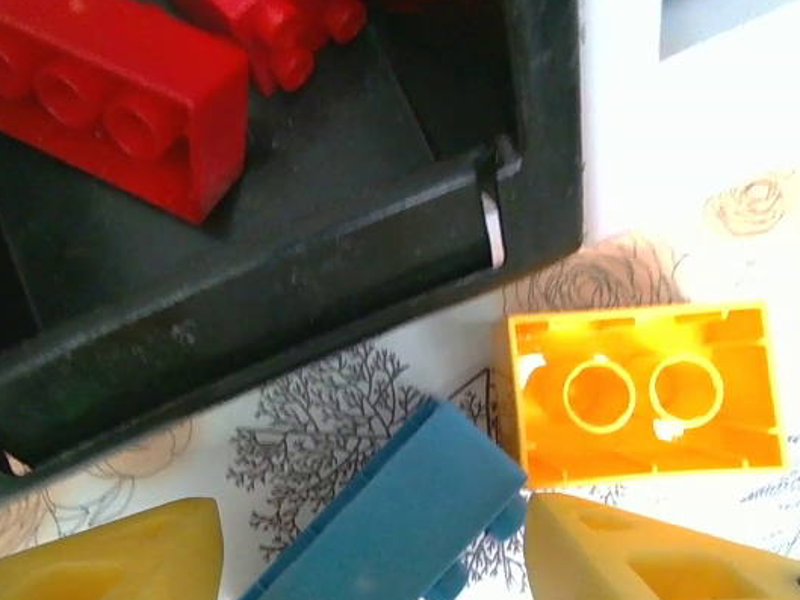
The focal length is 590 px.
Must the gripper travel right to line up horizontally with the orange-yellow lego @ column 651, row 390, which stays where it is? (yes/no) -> Yes
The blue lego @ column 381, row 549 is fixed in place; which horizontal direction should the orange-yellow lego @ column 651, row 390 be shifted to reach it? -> left
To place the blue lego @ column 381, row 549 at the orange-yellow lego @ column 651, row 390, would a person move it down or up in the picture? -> up
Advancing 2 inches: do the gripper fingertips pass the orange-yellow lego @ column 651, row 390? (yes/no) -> Yes
